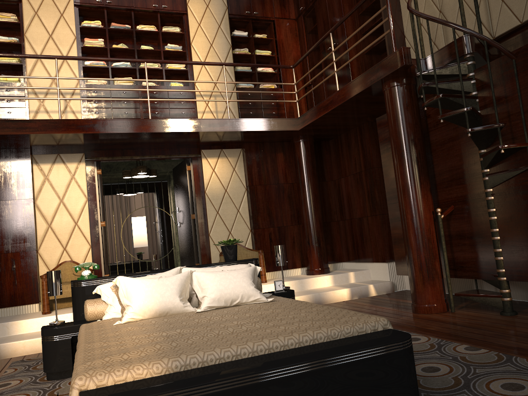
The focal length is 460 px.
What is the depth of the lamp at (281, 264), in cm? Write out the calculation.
Opposite edges: (278, 245), (284, 289)
Actual size ≈ 39.8 cm
Apparent size = √((284 − 278)² + (289 − 245)²) = 44 px
Distance from the camera = focal length × actual size / apparent size = 460 × 39.8 / 44 = 416.1 cm
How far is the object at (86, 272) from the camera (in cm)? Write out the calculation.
Opposite edges: (74, 271), (99, 268)
Actual size ≈ 20.1 cm
Apparent size = √((99 − 74)² + (271 − 268)²) = 25 px
Distance from the camera = focal length × actual size / apparent size = 460 × 20.1 / 25 = 369.8 cm
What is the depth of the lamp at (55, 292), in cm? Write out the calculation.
Opposite edges: (54, 270), (57, 325)
Actual size ≈ 40.4 cm
Apparent size = √((57 − 54)² + (325 − 270)²) = 55 px
Distance from the camera = focal length × actual size / apparent size = 460 × 40.4 / 55 = 337.9 cm
